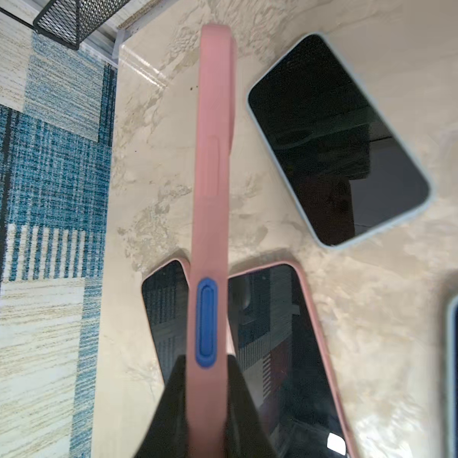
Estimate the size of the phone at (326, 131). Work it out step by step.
Real size: about 14.9 cm
Endpoints: (283, 56), (382, 228)
Apparent size = sqrt((382 - 283)^2 + (228 - 56)^2) = 198 px
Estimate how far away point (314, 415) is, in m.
0.17
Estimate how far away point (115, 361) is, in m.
0.32
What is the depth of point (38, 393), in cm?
36.5
